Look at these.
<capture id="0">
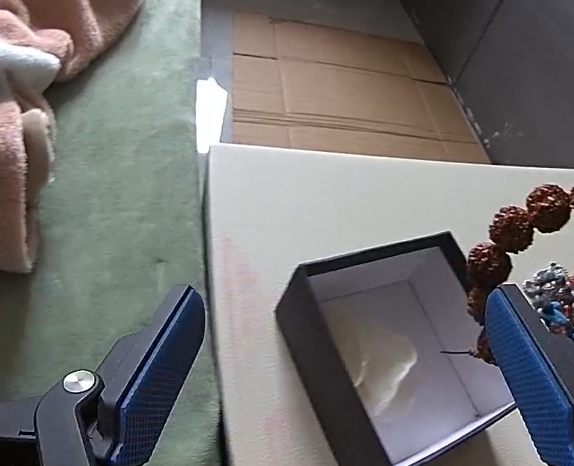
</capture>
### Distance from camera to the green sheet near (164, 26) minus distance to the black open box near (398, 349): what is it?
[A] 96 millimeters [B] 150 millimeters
B

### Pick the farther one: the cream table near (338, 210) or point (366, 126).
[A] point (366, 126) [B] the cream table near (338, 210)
A

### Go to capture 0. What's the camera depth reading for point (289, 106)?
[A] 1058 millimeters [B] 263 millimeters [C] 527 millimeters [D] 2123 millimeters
A

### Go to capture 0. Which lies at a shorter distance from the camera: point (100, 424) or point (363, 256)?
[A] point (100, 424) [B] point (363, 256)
A

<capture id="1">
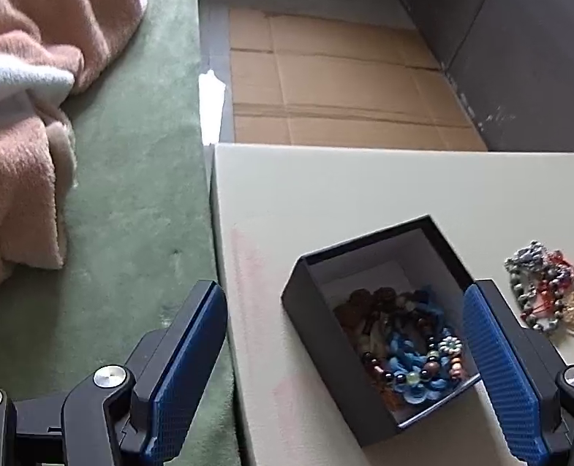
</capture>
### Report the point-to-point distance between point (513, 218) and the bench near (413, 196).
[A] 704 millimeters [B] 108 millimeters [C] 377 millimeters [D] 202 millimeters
B

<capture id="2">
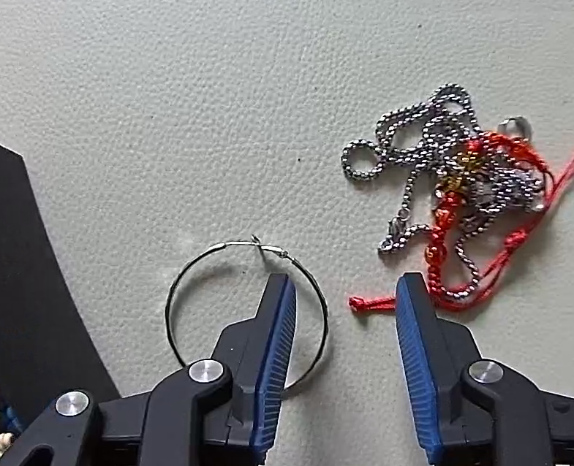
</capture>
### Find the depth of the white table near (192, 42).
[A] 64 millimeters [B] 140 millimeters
B

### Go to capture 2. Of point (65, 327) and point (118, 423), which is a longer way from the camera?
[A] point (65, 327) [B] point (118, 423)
A

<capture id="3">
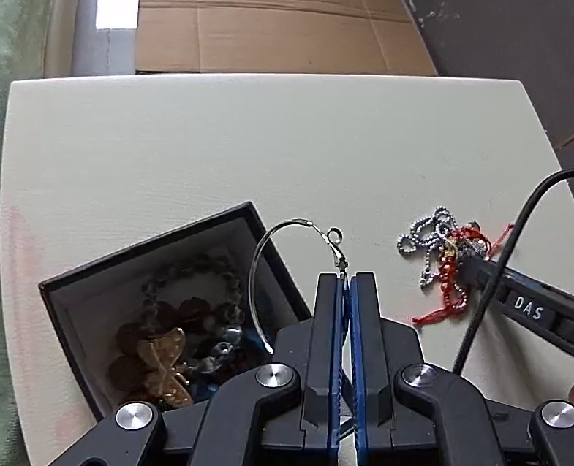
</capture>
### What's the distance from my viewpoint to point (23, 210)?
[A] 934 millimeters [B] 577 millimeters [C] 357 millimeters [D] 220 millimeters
D

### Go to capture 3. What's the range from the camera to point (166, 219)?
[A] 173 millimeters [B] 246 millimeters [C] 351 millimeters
B

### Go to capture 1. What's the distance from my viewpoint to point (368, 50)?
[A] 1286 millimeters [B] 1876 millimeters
A

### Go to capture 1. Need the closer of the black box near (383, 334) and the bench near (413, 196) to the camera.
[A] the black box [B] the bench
A

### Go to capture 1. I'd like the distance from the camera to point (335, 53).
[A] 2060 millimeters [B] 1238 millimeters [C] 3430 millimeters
B

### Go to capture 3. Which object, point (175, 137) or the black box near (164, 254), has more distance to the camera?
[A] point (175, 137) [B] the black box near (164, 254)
A

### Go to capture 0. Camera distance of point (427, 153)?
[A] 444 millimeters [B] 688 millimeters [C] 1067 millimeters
C

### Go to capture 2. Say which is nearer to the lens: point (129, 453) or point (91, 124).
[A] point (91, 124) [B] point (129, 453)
B

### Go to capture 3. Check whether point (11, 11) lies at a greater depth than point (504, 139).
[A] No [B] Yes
A

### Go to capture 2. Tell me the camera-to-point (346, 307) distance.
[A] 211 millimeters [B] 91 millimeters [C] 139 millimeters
C

